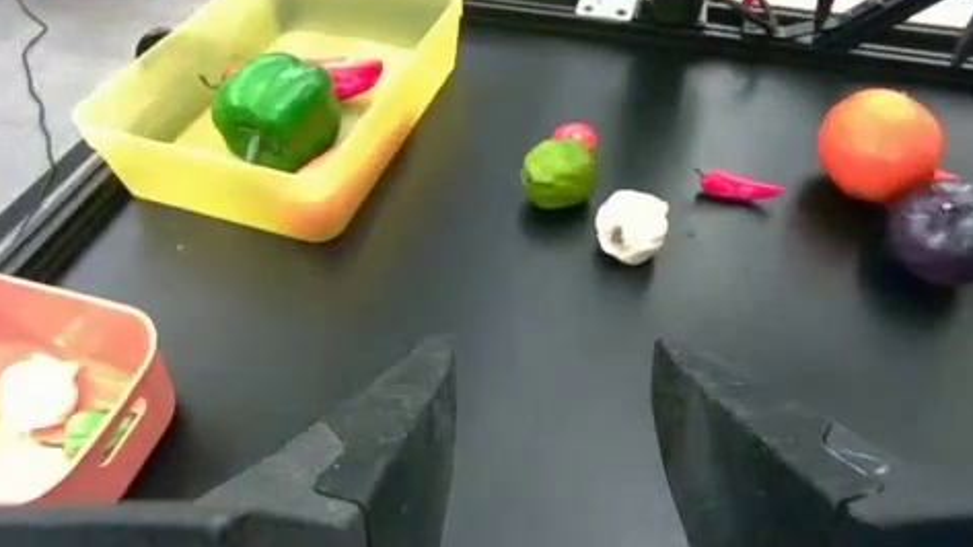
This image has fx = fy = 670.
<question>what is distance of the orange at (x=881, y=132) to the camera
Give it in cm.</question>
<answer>42.0 cm</answer>
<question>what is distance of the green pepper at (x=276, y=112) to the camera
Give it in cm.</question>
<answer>43.4 cm</answer>
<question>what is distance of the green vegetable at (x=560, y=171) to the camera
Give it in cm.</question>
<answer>42.8 cm</answer>
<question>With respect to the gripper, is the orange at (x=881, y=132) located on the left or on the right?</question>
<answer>right</answer>
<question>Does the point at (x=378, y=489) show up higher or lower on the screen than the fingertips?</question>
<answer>lower</answer>
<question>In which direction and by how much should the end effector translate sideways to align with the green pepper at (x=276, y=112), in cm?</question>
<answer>left: 15.4 cm</answer>
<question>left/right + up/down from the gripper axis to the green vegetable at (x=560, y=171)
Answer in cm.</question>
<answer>right: 3.0 cm; down: 4.4 cm</answer>
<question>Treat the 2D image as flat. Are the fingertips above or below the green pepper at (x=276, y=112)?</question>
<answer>below</answer>
